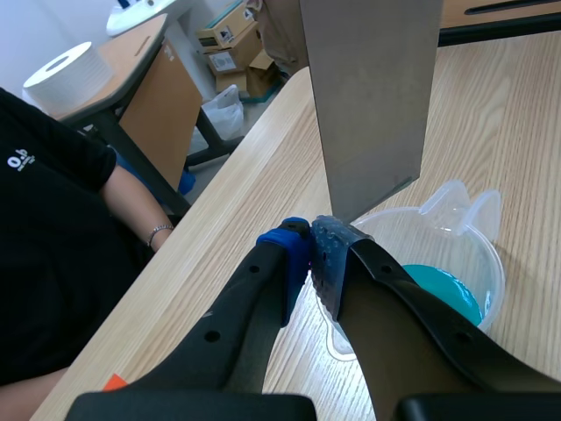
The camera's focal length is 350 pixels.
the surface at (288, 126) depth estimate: 47.9cm
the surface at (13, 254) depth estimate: 45.6cm
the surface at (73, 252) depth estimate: 51.1cm
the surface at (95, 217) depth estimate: 55.8cm
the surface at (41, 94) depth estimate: 93.5cm
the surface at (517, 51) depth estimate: 39.5cm
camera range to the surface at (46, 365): 47.0cm
